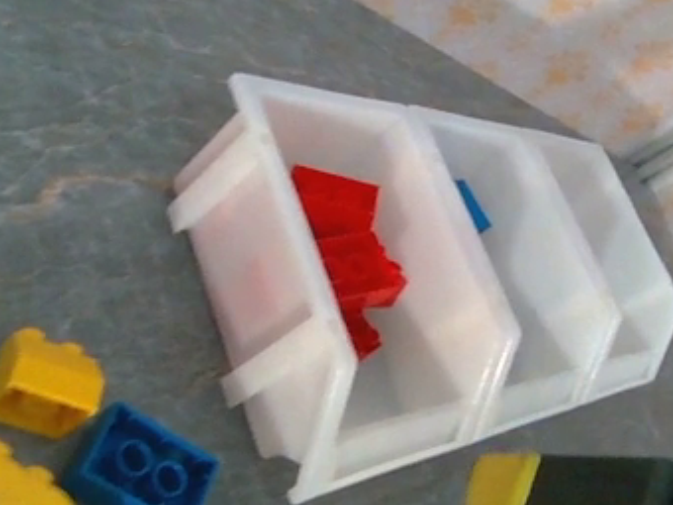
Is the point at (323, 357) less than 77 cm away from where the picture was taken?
Yes

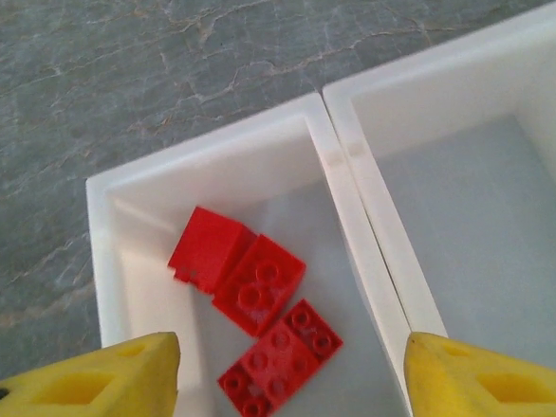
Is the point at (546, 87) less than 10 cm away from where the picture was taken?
No

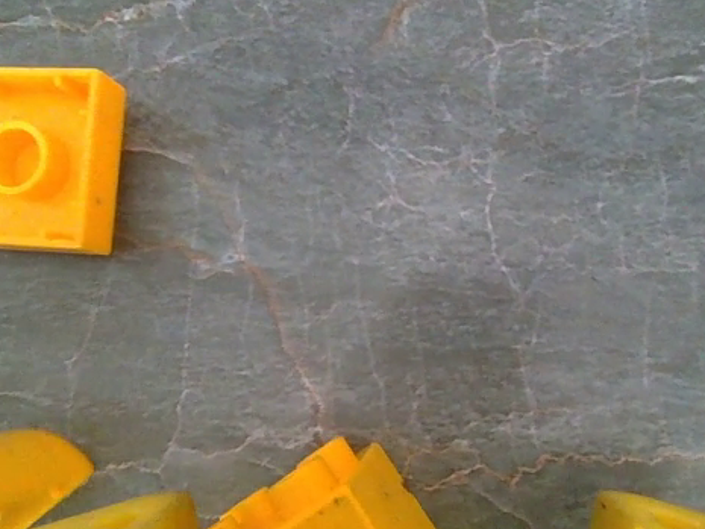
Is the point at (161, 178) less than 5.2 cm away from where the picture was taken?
No

